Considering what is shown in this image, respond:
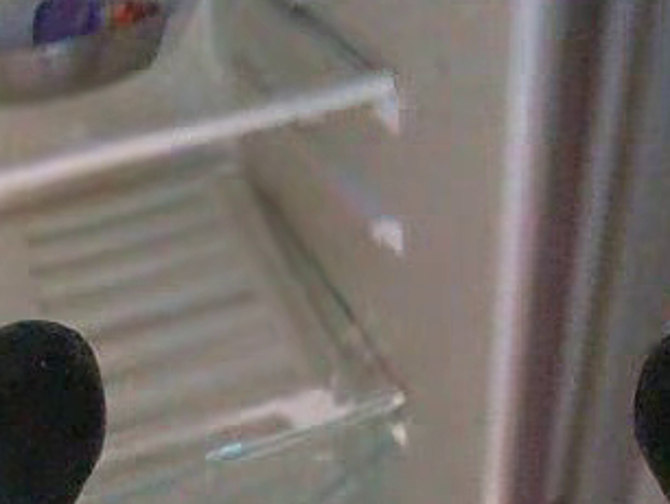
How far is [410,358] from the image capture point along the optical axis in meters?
0.42

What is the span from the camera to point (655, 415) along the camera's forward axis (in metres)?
0.10

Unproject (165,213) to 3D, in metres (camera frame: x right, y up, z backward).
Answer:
(-0.107, 0.024, -0.564)

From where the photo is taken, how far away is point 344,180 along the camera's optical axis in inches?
16.90

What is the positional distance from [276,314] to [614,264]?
22.3cm

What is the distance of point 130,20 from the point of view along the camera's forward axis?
1.262ft

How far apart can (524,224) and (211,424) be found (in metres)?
0.20

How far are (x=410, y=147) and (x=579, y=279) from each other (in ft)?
0.29

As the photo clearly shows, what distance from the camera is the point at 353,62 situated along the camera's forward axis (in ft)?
1.23

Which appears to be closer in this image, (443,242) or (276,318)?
(443,242)

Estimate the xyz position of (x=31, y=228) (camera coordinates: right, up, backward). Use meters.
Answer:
(-0.190, 0.014, -0.561)

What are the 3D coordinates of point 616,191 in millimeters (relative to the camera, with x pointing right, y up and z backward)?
(88, 19, -283)

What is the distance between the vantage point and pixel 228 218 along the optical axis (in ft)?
1.82

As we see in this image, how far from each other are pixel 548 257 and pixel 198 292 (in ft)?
0.77

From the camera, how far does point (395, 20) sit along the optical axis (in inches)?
13.16

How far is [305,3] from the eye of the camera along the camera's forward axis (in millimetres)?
407

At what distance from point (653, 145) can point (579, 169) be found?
0.122ft

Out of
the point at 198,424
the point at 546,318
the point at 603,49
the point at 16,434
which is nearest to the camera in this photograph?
the point at 16,434

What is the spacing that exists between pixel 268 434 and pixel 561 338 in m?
0.19

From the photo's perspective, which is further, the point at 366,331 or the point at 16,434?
the point at 366,331

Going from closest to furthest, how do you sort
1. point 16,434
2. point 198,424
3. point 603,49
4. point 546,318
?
point 16,434 < point 603,49 < point 546,318 < point 198,424

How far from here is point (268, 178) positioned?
549mm

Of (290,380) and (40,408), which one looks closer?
(40,408)
